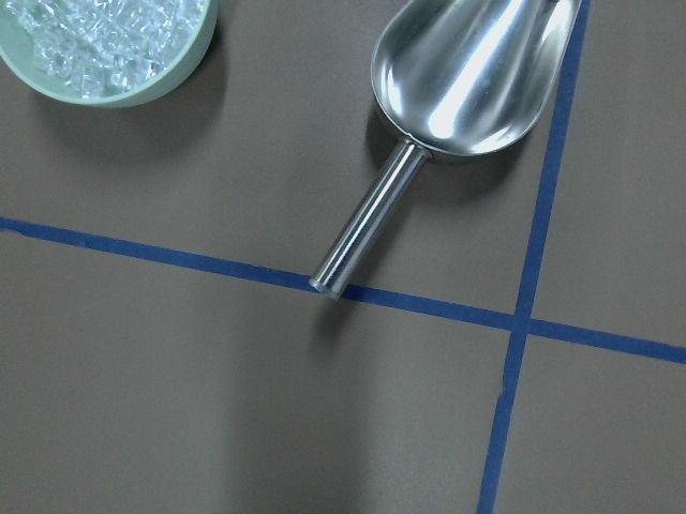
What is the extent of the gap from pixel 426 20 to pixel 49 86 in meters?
0.217

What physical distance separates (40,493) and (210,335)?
0.531ft

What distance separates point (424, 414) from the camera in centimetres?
30.7

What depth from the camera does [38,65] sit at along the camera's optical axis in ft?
0.948

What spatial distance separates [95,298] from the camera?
0.330 metres

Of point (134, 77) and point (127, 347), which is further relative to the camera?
point (127, 347)

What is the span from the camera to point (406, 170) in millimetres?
265

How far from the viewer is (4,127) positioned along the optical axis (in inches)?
13.27

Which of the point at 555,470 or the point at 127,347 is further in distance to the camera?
the point at 127,347

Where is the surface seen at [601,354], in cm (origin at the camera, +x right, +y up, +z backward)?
(15.4, -6.0, -29.7)

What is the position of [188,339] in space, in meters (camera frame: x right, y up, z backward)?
(-0.102, -0.055, -0.323)

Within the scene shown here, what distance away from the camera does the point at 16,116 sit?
1.103 feet

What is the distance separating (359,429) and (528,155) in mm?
199

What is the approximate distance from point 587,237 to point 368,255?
13.3cm

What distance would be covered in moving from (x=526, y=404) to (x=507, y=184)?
0.134m

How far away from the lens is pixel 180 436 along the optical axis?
323mm

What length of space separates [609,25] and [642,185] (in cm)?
9.9

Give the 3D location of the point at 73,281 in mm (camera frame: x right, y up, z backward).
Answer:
(-181, -17, -332)

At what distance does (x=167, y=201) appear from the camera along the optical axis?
1.066 feet

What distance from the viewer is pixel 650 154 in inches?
11.61

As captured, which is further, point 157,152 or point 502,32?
point 157,152
